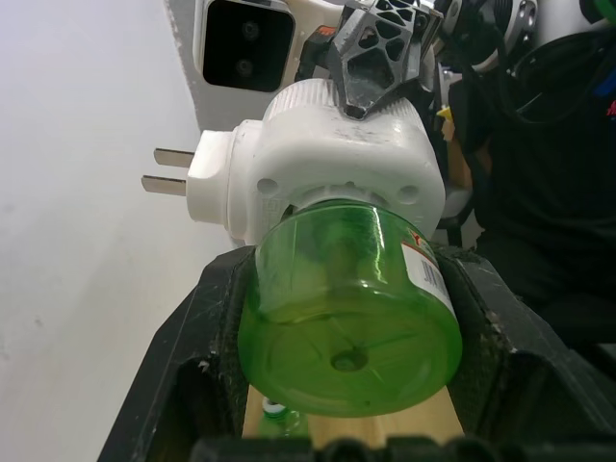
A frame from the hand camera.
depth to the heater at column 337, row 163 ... 93 millimeters
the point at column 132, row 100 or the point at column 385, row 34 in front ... the point at column 385, row 34
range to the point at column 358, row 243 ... 74 millimeters
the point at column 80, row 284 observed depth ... 292 millimeters
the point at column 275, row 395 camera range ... 81 millimeters
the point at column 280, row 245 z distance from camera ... 80 millimeters
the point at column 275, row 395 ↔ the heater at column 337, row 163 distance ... 55 millimeters
